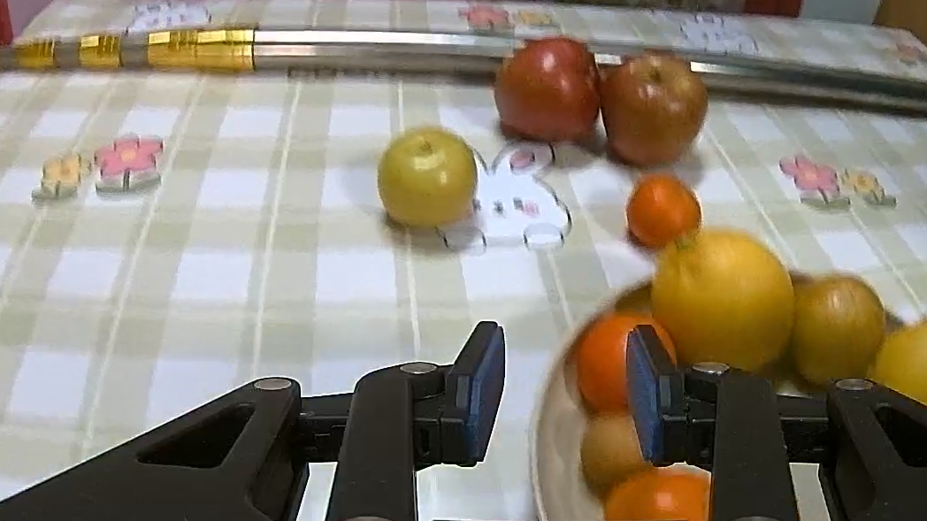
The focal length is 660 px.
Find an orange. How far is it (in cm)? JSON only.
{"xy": [663, 210], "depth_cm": 30.3}
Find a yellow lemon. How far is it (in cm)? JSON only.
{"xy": [723, 294], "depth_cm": 22.2}
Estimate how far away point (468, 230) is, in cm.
30.5
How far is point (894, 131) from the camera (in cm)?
46.9
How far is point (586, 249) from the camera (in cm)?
30.8
